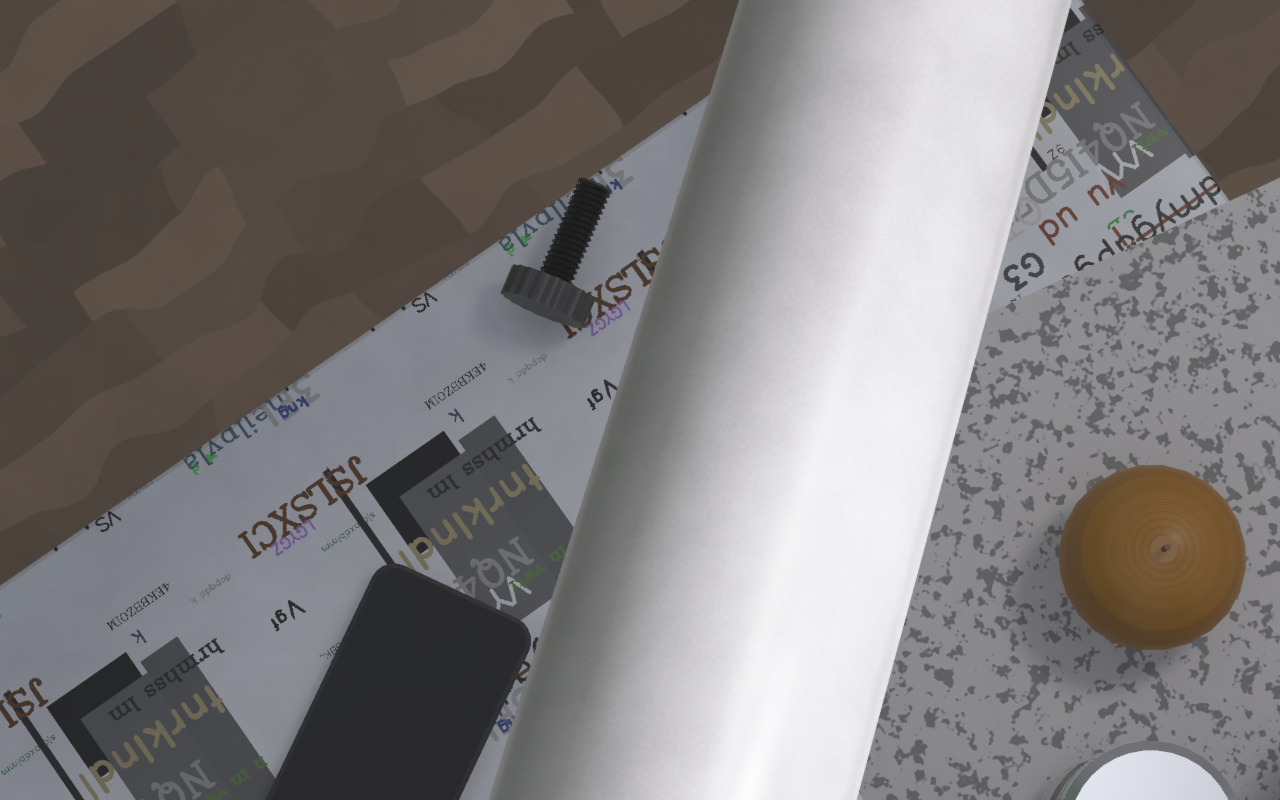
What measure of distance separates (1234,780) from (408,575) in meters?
0.360

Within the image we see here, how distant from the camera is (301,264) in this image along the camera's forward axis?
91.50 inches

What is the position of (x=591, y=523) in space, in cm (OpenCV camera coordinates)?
(-1.2, 2.9, 90.5)

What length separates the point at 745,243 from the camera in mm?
920

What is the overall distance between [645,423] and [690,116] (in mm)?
753

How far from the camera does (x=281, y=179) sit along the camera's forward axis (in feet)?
7.649

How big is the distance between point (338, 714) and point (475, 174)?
77.5 cm

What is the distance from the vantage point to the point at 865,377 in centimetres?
90.6

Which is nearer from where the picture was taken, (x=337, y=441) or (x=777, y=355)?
(x=777, y=355)

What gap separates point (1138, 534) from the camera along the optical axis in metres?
1.556

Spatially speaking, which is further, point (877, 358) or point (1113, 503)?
point (1113, 503)

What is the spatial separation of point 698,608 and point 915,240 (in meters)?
0.113

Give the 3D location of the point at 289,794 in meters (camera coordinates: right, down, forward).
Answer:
(-0.147, 0.166, 1.602)

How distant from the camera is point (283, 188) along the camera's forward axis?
2331 mm

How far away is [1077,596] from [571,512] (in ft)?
0.717

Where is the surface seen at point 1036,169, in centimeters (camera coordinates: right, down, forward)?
(17.1, -10.0, 164.8)

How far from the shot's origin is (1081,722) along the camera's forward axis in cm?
161.5

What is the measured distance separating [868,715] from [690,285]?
11.3cm

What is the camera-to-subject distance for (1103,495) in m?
1.572

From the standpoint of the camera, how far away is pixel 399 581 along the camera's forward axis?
5.296 feet
